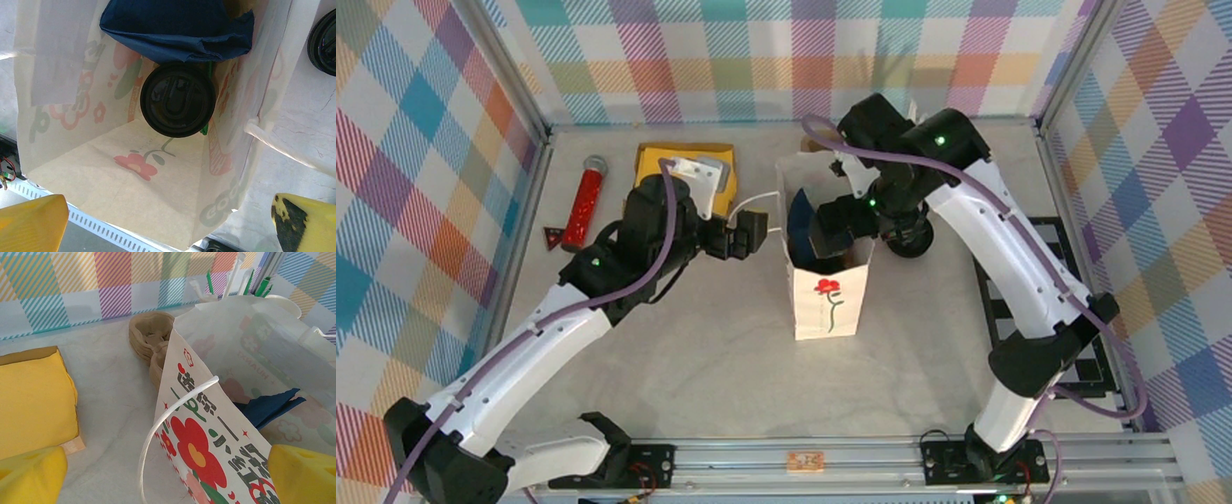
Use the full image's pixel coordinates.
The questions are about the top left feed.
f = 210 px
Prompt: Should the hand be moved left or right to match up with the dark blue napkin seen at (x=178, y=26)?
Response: Right.

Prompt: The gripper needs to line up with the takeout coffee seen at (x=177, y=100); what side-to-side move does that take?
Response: 11 mm right.

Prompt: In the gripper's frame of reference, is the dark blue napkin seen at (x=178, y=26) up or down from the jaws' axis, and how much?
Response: 72 mm up.

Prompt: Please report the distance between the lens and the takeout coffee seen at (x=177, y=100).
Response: 234 mm.

